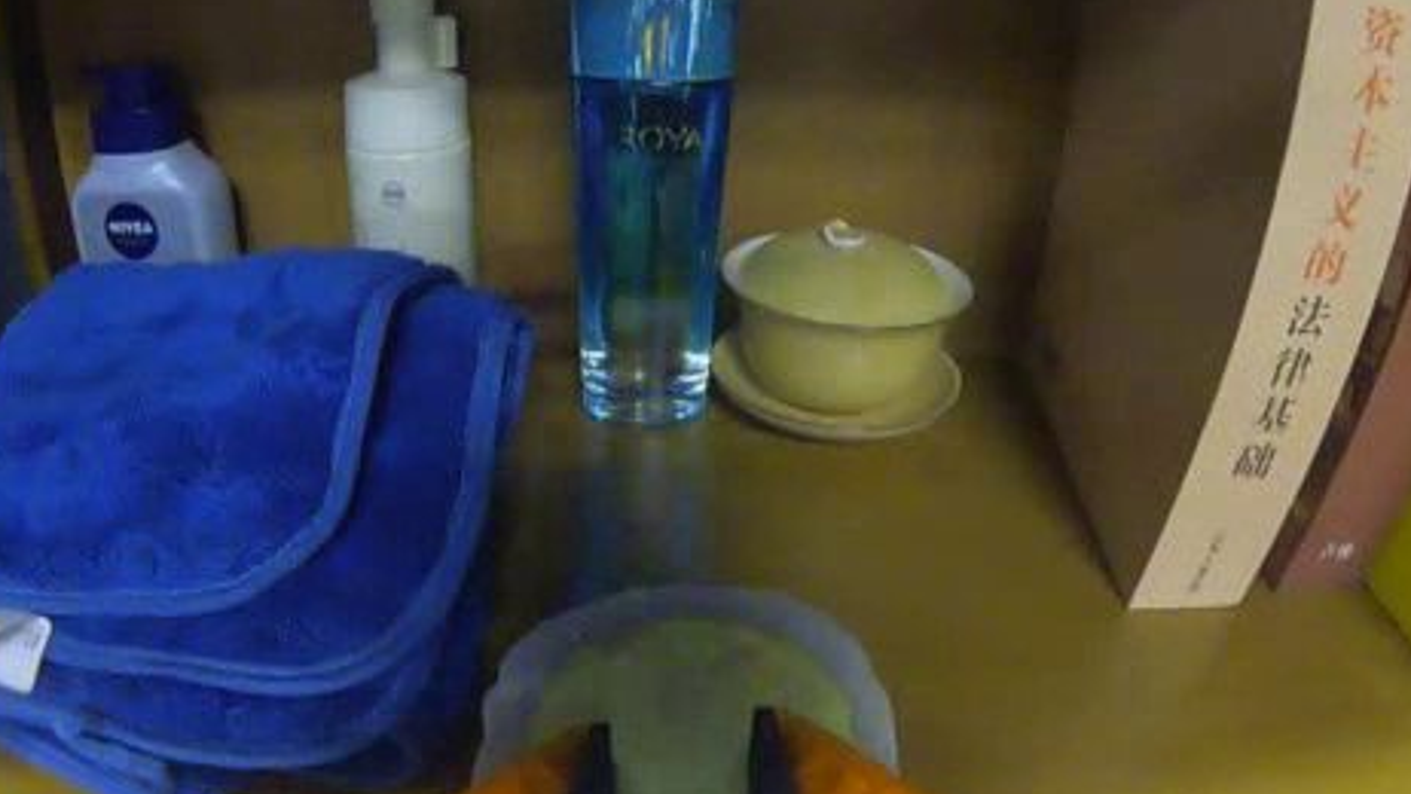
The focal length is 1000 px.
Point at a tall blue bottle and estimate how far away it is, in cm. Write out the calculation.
Location: (652, 175)
Edge pixels: (571, 179), (723, 191)
Span in pixels = √((723 − 571)² + (191 − 179)²) = 152 px
Real span ≈ 5.0 cm
Depth = focal length × real span / span in pixels = 1000 × 5.0 / 152 = 32.9 cm
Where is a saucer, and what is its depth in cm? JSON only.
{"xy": [844, 429], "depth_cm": 33.5}
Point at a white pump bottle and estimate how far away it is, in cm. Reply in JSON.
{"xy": [413, 117], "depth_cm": 33.3}
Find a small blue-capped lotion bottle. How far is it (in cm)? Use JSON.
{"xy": [154, 175], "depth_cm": 33.8}
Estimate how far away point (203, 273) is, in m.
0.274
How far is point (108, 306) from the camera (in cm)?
26.2
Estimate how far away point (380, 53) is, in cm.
32.8
